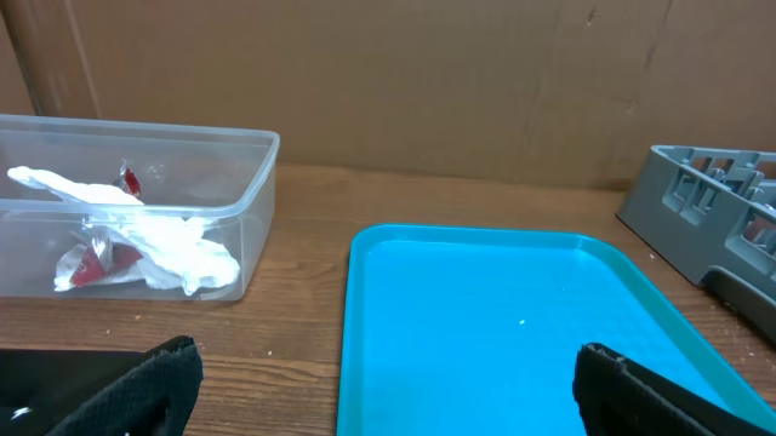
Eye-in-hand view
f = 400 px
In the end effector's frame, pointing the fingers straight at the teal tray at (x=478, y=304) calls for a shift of 3.3 in right and 6.2 in down.
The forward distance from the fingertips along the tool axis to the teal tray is 8.7 in.
